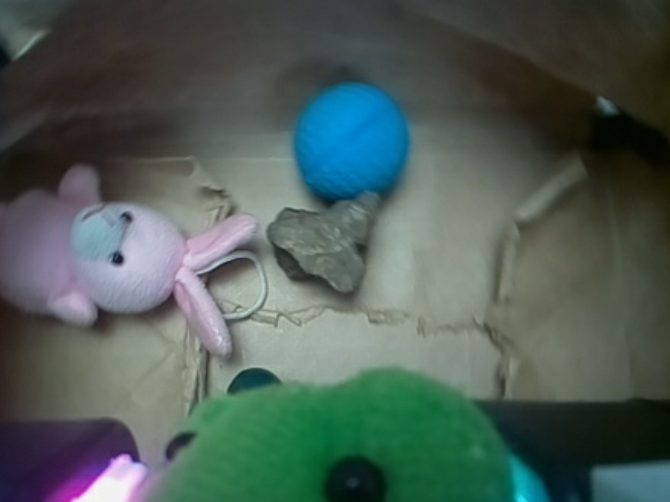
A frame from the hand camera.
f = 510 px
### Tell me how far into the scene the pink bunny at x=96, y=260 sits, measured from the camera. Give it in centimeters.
15.1 cm

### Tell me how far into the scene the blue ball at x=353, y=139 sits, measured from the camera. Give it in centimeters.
16.5 cm

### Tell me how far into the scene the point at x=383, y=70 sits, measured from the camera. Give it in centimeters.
19.2 cm

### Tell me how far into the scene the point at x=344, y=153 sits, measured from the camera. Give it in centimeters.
16.5 cm

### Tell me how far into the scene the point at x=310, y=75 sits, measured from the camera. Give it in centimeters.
19.2 cm

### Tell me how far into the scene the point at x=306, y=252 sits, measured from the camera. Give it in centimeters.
16.5 cm

